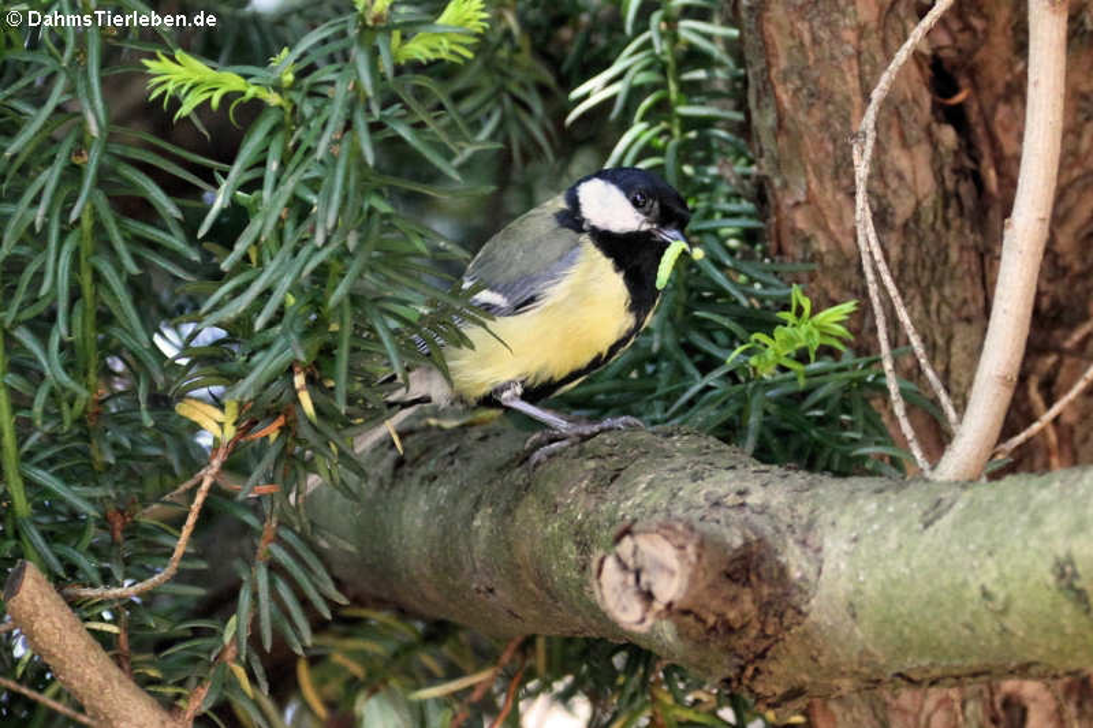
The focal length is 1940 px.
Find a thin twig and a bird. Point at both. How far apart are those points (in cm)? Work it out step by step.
Thin twig: pixel (178, 544), depth ≈ 44.4 cm
Bird: pixel (560, 298), depth ≈ 57.8 cm
Offset across the image ≈ 10.7 cm
Depth offset = 57.8 - 44.4 = 13.4 cm
Straight-line distance = sqrt(offset across the image^2 + depth offset^2) = sqrt(10.7^2 + 13.4^2) = 17.1 cm
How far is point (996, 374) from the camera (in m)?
0.421
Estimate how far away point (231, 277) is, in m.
0.445
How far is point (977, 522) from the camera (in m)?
0.381
